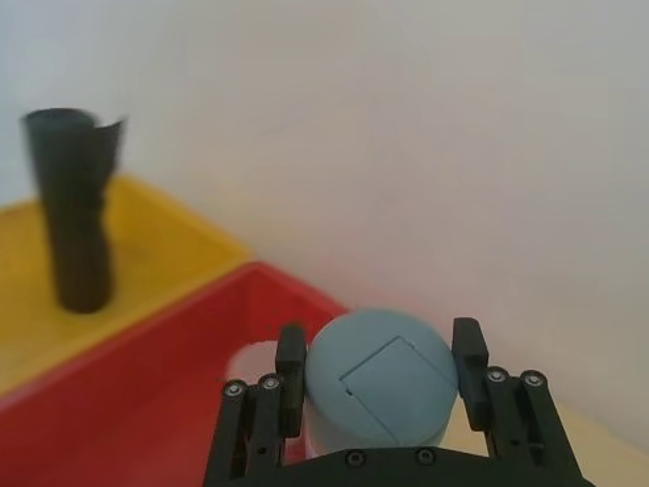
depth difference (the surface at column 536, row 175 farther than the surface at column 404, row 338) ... 14.1 centimeters.
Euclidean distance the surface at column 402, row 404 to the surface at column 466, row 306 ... 24.6 centimeters.
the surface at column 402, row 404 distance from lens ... 15.3 centimeters.
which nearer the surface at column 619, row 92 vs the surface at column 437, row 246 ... The surface at column 619, row 92.
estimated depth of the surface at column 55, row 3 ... 56.8 centimeters.
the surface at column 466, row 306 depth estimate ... 38.4 centimeters.
